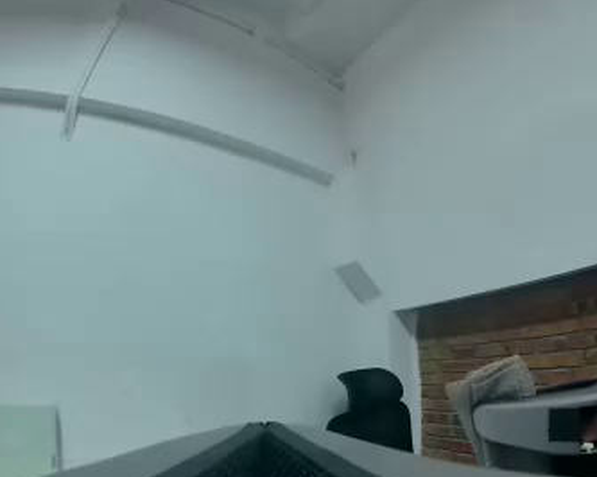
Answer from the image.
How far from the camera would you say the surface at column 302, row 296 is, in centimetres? 119 cm
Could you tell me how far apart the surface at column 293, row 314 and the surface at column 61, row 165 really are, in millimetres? 1109 mm
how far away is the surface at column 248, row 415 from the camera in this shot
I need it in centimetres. 85 cm
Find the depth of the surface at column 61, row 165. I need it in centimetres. 79 cm
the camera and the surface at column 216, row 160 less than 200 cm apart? yep
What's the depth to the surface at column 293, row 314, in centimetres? 113 cm
